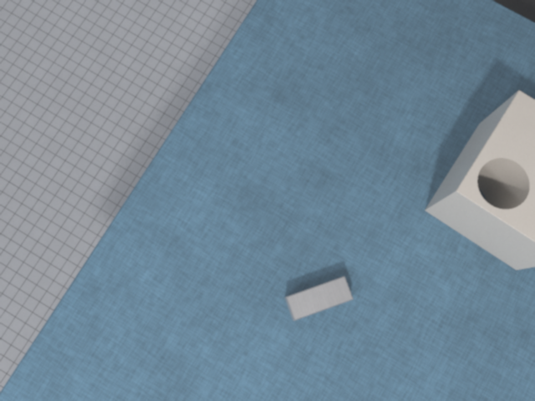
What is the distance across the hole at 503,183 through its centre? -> 3.9 centimeters
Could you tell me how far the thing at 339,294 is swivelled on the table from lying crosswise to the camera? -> 19°
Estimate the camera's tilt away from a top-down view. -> 12°
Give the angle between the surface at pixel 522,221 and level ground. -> 0°
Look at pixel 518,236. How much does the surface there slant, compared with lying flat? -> 89°
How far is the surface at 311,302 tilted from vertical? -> 90°
